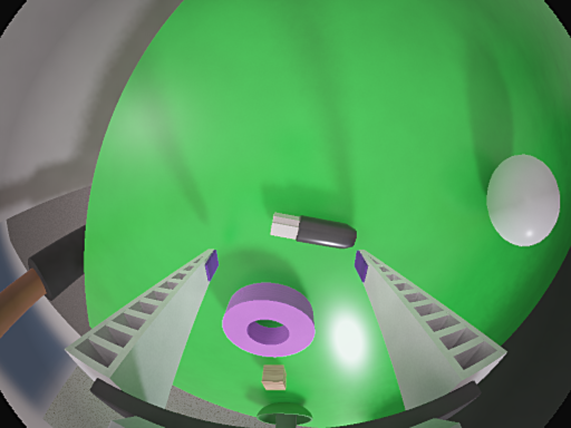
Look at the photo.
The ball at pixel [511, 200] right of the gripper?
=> yes
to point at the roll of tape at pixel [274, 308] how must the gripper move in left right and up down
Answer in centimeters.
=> left by 0.7 and down by 3.5
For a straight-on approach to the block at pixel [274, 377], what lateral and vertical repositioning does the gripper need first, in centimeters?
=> left by 1.1 and down by 14.5
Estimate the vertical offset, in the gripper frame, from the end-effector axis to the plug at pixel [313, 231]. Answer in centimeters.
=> up by 1.9
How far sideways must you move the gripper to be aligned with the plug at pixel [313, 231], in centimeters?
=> right by 1.5
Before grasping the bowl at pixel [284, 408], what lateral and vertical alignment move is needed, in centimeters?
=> left by 0.1 and down by 24.9
